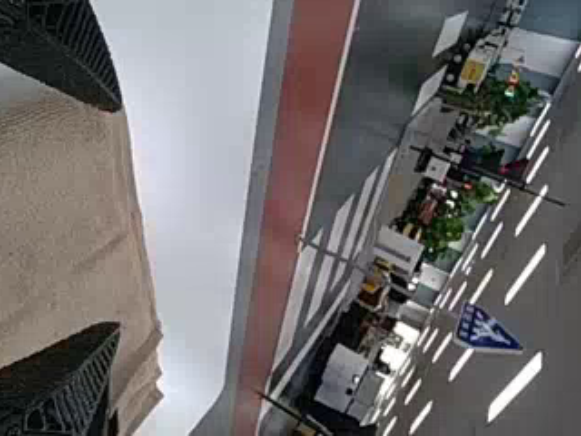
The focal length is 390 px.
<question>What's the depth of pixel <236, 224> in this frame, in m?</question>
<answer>0.59 metres.</answer>
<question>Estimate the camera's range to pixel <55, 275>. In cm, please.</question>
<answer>30 centimetres.</answer>
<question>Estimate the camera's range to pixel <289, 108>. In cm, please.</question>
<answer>251 centimetres.</answer>
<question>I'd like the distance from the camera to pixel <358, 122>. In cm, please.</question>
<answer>397 centimetres.</answer>
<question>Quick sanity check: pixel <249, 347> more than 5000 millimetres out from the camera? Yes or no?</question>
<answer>No.</answer>
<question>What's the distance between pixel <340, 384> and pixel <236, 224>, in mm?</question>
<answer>8345 millimetres.</answer>
